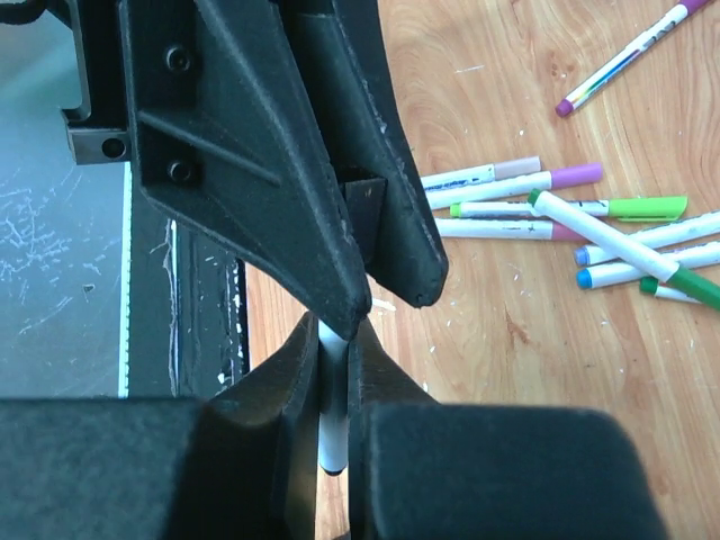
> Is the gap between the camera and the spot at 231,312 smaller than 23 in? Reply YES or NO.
YES
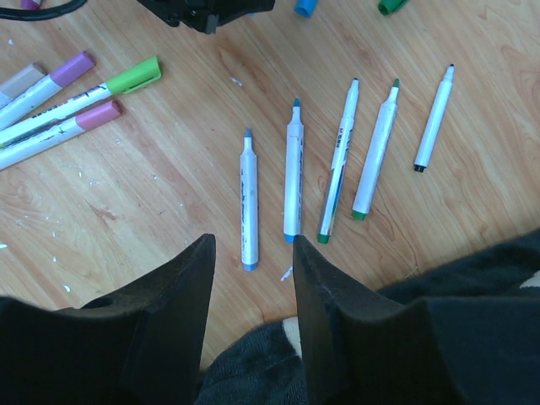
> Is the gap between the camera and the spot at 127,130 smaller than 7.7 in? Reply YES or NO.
NO
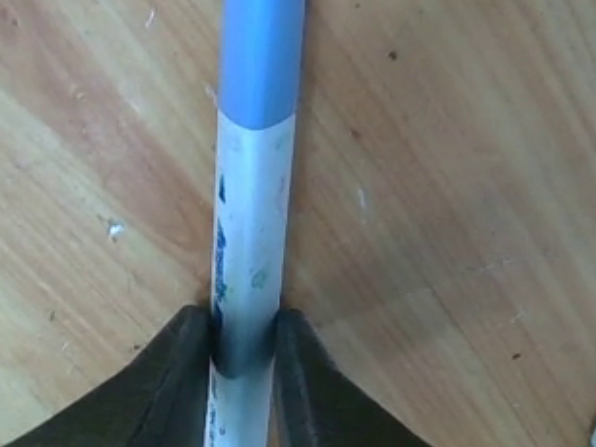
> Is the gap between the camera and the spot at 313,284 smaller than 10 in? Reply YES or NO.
YES
